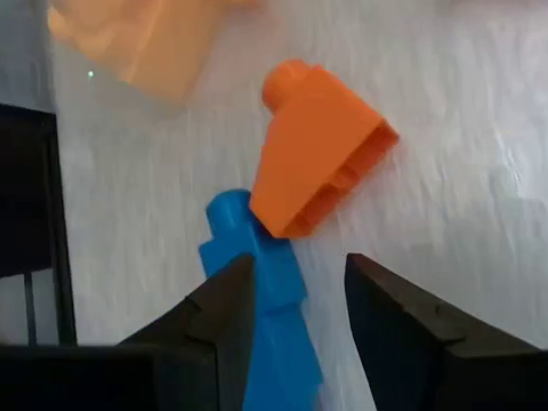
To line up with the blue block at (270, 307), the gripper must shift left.
Judging by the wrist camera, the tool tip reaches alignment with the blue block at (270, 307) by moving down.
Along where the gripper points, the separation between its tips and the orange block at (319, 151) is 4.8 cm.
In the plane at right angles to the fingers, the tool must move to align with the orange block at (319, 151) by 0.9 cm right and 2.4 cm up.
The fingertips would draw level with the blue block at (270, 307) after a forward move of 3.4 cm.
